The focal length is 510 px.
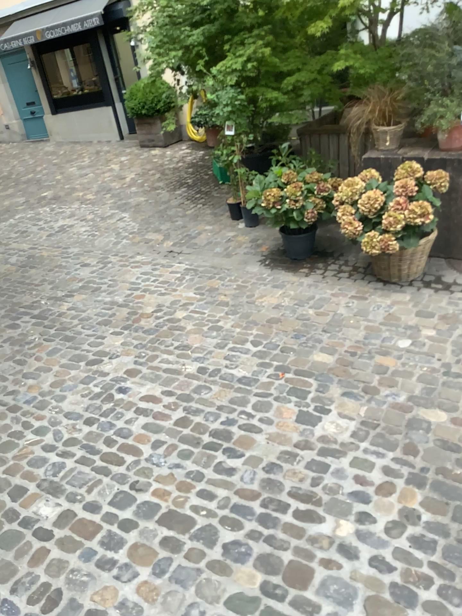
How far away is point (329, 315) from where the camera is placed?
3.19 meters

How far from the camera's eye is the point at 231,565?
67.4 inches

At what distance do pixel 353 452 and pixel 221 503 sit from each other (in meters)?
0.59

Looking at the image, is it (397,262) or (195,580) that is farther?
(397,262)

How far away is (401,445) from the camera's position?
6.95 feet

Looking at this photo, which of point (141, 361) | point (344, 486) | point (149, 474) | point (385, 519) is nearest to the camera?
point (385, 519)

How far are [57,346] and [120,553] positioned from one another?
1.75 m

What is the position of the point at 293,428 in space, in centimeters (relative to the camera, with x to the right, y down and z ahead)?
(29, 57, 230)

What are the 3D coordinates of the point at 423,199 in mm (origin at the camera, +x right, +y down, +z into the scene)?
(1287, -675, 3389)

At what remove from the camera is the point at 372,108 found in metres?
3.78

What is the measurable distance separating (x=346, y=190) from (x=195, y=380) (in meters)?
1.65

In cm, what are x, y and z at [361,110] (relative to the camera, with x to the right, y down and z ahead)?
(98, -142, 380)

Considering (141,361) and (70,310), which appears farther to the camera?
(70,310)

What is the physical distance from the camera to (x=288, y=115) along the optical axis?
15.4 ft

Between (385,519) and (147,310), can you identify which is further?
(147,310)

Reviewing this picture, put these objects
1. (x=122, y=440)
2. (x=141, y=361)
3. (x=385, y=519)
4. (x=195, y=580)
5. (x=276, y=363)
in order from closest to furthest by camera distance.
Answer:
(x=195, y=580) → (x=385, y=519) → (x=122, y=440) → (x=276, y=363) → (x=141, y=361)

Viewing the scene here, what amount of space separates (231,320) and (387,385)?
3.77ft

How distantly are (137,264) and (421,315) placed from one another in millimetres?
2423

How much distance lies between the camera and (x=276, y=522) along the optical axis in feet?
6.05

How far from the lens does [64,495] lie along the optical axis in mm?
2102

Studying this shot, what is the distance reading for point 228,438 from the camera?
2.29 metres

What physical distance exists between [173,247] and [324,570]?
3.47m

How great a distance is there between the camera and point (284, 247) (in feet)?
13.5
